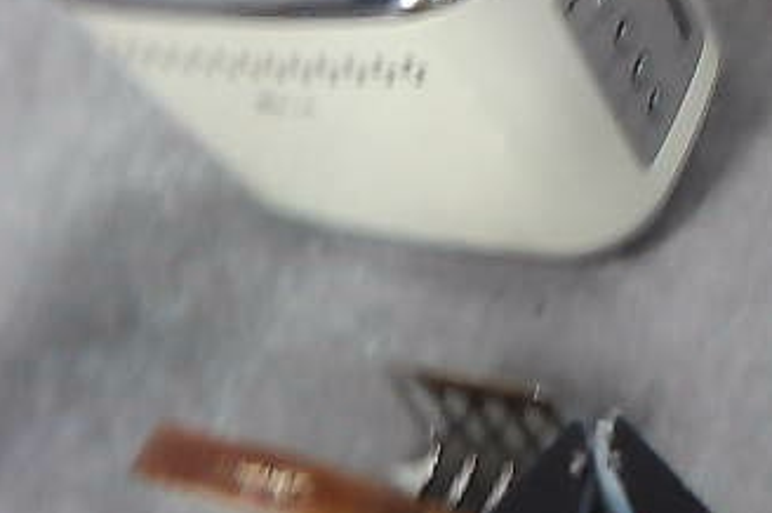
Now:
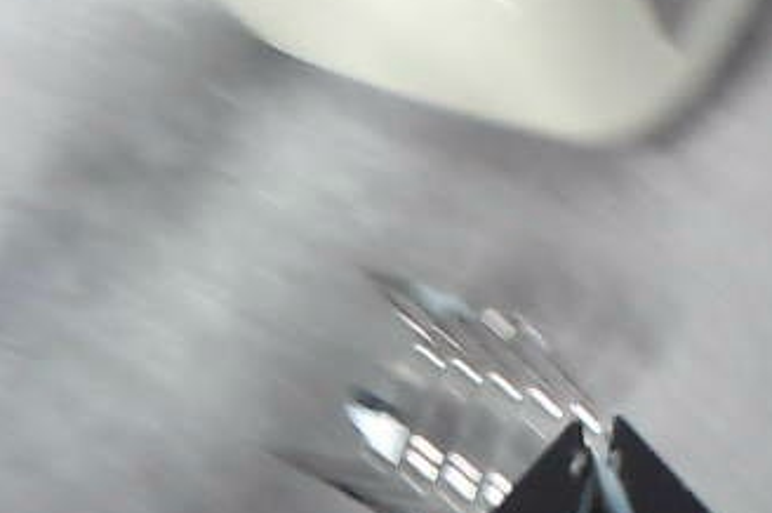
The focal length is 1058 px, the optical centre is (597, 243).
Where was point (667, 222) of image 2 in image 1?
[644, 321]
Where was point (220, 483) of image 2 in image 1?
out of view
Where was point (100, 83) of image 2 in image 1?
[103, 257]
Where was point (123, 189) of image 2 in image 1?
[127, 346]
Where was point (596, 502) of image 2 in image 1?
on the gripper
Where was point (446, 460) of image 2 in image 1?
out of view
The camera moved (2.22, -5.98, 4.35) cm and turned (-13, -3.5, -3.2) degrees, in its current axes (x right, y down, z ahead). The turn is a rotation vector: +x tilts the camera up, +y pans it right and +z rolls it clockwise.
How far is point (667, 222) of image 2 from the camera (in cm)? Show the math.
Same point in image 1: (644, 321)
Lens distortion: small
Corrected for the turn = (644, 321) rotated by (13, 3.5, 3.2) degrees = (712, 84)
Disparity in y = 84 - 222 = -138 px
Pixels from centre = 84 - 243 = -159 px
Depth = (focal length · move down - pixels from centre · move ahead) / disparity = (1058 · (-5.98) - (-159) · 4.35) / (-138) = (-6326.84 - (-691.65)) / (-138) = -5635.19 / (-138) = 40.8 cm
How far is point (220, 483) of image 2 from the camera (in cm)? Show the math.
Same point in image 1: out of view, so can't triangulate
Depth ≈ 43.3 cm
